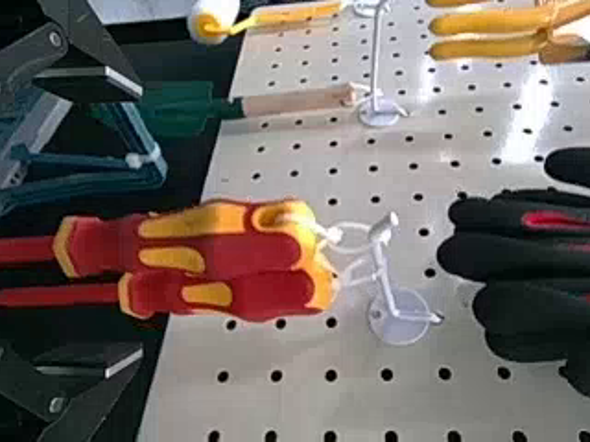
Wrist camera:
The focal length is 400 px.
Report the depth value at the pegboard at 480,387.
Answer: Around 19.2cm.
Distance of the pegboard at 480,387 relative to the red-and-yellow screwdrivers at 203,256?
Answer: Around 15.0cm.
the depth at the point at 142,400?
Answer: Around 22.3cm.
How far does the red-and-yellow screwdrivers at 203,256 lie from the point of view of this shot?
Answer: Around 14.6cm.
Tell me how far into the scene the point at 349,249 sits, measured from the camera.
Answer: Around 24.5cm.
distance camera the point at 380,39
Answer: Around 38.8cm.
